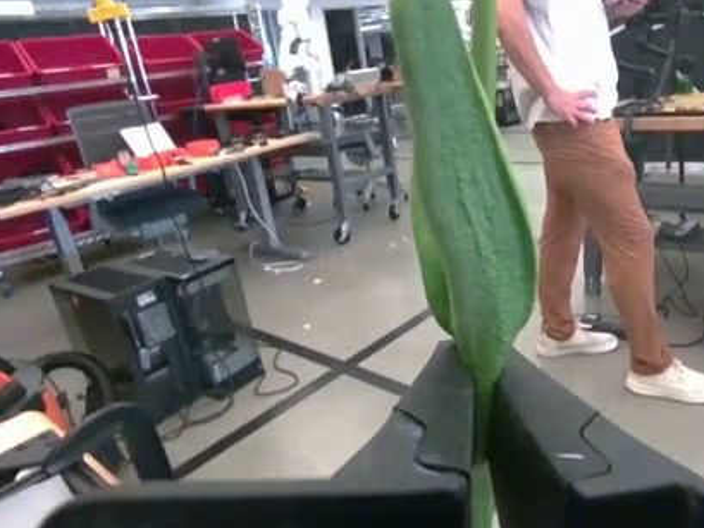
**the depth at the point at (403, 377) in cm? Digits only.**
217

**Depth check: is the long green leaf at pixel (474, 239) in front of the person at pixel (599, 160) from the camera's point of view? (yes/no)**
yes

**Judging from the image, how far is the person at pixel (599, 160) from the long green leaf at pixel (474, 239) in cm? Digits only.**
171

**Tell me how far into the scene the point at (181, 226) sits, measured from the camera. Report lengths in cm. Digits only.**
361

**For the log: distance between the point at (241, 45) and the point at (59, 343) in cm? Digits only.**
288

**What is the distance between the camera and the point at (226, 265) in cm? Digits only.**
224

